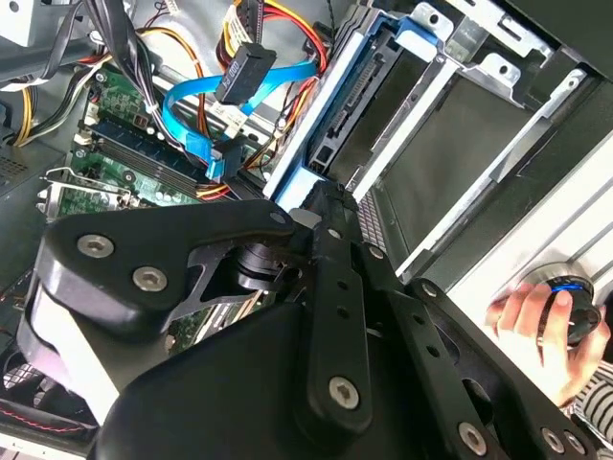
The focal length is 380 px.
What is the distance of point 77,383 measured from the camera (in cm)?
6.6

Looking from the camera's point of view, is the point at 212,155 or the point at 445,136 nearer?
the point at 212,155

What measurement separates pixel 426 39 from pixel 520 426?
13.1 cm

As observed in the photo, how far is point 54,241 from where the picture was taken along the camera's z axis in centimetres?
6.7

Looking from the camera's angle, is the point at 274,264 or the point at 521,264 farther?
the point at 521,264

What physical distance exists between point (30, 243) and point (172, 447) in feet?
1.257

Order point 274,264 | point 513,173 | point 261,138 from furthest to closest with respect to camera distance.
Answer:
point 261,138 → point 513,173 → point 274,264

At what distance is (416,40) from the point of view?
0.144 metres

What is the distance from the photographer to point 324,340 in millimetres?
72

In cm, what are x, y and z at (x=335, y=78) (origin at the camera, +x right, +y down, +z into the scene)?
(1.4, -6.6, 16.6)

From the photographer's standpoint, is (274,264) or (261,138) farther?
(261,138)

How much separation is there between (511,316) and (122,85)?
42.7 centimetres

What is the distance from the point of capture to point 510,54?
0.488ft

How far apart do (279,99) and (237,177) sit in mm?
89

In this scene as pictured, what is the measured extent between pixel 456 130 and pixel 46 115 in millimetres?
323

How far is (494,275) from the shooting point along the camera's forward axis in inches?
15.90

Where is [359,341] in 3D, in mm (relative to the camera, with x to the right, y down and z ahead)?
(11, 23, 76)

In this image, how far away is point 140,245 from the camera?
0.253 feet

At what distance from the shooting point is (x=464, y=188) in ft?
0.713

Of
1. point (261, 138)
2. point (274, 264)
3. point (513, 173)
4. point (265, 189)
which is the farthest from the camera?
point (261, 138)

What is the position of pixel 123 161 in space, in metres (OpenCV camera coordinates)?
(-0.153, -0.056, 0.319)

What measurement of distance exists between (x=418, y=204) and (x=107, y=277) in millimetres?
227

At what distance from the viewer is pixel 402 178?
0.300 metres
